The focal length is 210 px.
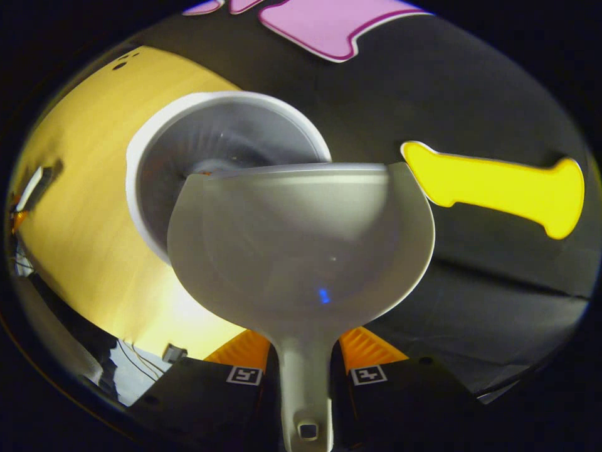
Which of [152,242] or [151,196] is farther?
[151,196]

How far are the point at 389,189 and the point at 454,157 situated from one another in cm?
12.7

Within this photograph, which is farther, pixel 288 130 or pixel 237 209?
pixel 288 130

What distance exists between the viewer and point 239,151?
10.91 inches

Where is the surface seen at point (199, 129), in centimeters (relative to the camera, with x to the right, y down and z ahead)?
(-12.9, -13.9, 20.2)

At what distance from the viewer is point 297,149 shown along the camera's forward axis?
261mm

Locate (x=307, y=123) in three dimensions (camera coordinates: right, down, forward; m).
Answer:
(0.008, -0.150, 0.228)

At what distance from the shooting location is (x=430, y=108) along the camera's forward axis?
0.523ft

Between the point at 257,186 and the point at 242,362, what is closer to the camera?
the point at 242,362

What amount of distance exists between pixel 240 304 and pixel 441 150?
0.296 meters

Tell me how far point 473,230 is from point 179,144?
1.561 feet

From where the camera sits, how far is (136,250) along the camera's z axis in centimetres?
31.8

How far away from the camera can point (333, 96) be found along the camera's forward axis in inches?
9.67

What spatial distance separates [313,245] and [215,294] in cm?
9.3

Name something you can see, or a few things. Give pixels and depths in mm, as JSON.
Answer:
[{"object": "white garbage bin", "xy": [215, 144], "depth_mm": 249}, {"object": "dustpan", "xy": [303, 252], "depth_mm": 172}]

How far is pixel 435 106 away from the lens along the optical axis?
0.152m

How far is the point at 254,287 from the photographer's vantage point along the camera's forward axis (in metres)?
0.154

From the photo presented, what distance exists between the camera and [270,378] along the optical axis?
65 mm
